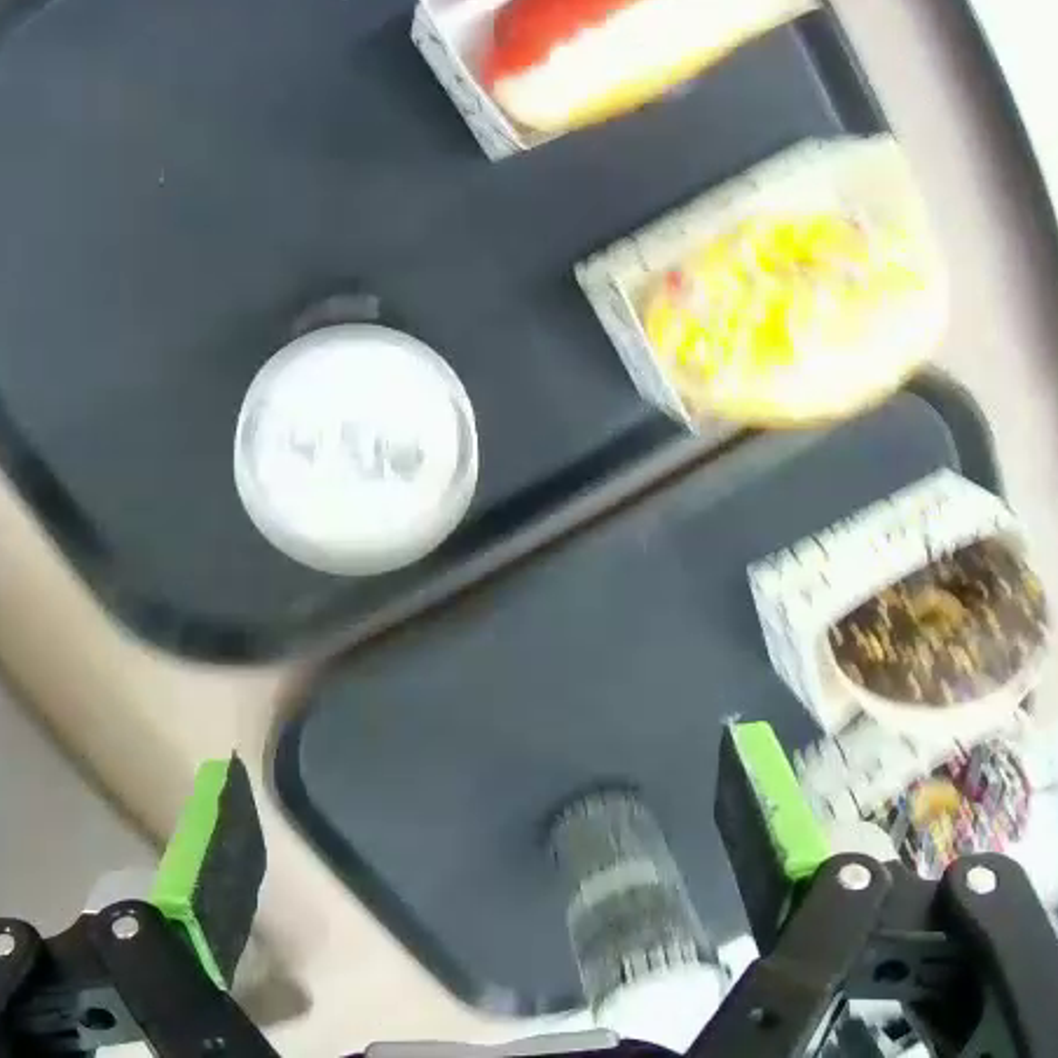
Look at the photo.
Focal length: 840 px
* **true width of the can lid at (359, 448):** 5.1 centimeters.
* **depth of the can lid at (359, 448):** 17.1 centimeters.
